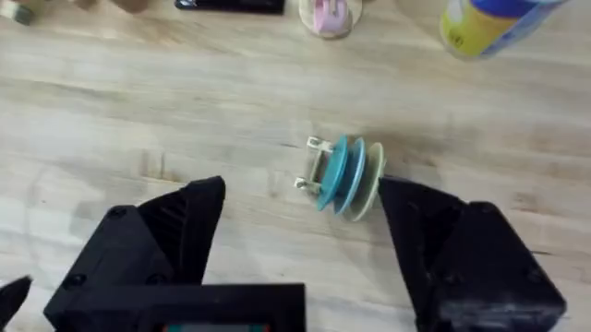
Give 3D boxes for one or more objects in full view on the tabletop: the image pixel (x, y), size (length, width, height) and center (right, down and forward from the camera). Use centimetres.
1. blue disc toy: [348, 187]; [10.2, 2.3, 11.5]; [7.8, 1.5, 48.3] cm
2. blue disc toy: [333, 174]; [11.2, 2.6, 9.9]; [5.5, 1.3, 49.5] cm

